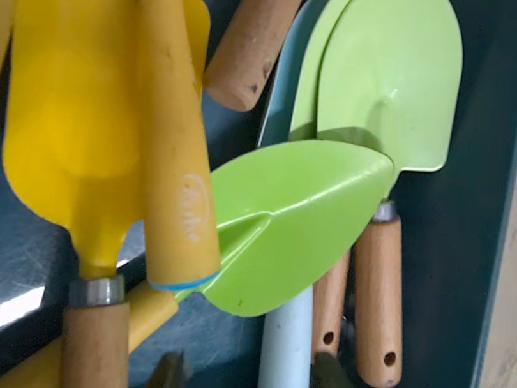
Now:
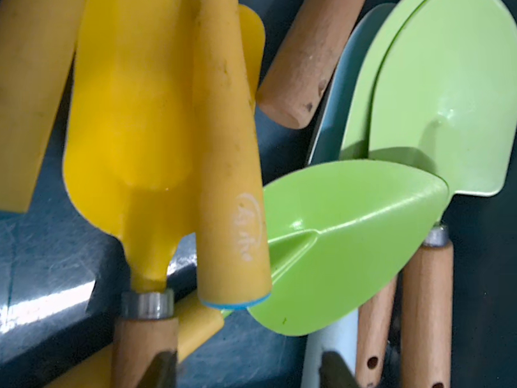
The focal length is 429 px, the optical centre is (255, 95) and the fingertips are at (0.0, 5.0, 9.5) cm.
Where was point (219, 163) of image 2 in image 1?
[164, 146]
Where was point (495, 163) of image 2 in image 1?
[438, 139]
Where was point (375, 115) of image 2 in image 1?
[322, 97]
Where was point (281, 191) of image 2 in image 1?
[231, 174]
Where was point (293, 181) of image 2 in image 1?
[243, 164]
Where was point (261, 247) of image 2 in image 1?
[208, 227]
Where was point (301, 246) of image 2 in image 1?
[254, 228]
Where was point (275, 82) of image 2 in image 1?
[220, 65]
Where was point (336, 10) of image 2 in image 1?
out of view
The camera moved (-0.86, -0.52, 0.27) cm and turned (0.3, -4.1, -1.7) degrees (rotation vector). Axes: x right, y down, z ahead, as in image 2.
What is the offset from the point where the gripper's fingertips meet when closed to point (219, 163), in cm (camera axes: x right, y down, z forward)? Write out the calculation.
In image 1: (164, 146)
Lens distortion: small
Corrected for the turn = (164, 146) rotated by (-0.3, 4.1, 1.7) degrees = (194, 145)
Shift in x = 194 − 219 = -25 px
Pixels from centre = 194 − 255 = -61 px
Depth = (focal length × move right − pixels from centre × move ahead) ÷ shift = (429 × (-0.86) − (-61) × 0.27) ÷ (-25) = (-368.94 − (-16.47)) ÷ (-25) = -352.47 ÷ (-25) = 14.1 cm
Right of the camera = (x − centre x) × depth ÷ focal length = (219 − 255) × 14.1 ÷ 429 = -1.2 cm
Down from the camera = (y − centre y) × depth ÷ focal length = (163 − 95) × 14.1 ÷ 429 = 2.2 cm
From the fingertips = (right, down, depth) − fingertips = (-1.2, 2.2, 14.1) − (0.0, 5.0, 9.5) = (-1.2, -2.8, 4.6) cm
If I closed now, would that point be between the fingertips? no
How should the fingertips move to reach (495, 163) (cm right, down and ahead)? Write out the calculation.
In image 1: (438, 139)
Lens distortion: small
Corrected for the turn = (438, 139) rotated by (-0.3, 4.1, 1.7) degrees = (474, 149)
Shift in x = 474 − 495 = -21 px
Pixels from centre = 474 − 255 = 219 px
Depth = (focal length × move right − pixels from centre × move ahead) ÷ shift = (429 × (-0.86) − 219 × 0.27) ÷ (-21) = (-368.94 − 59.13) ÷ (-21) = -428.07 ÷ (-21) = 20.4 cm
Right of the camera ≈ 11.5 cm
Down from the camera ≈ 3.0 cm
From the fingertips = (right, down, depth) − fingertips = (11.5, 3.0, 20.4) − (0.0, 5.0, 9.5) = (11.5, -2.0, 10.9) cm
If I closed now, would that point be between the fingertips? no
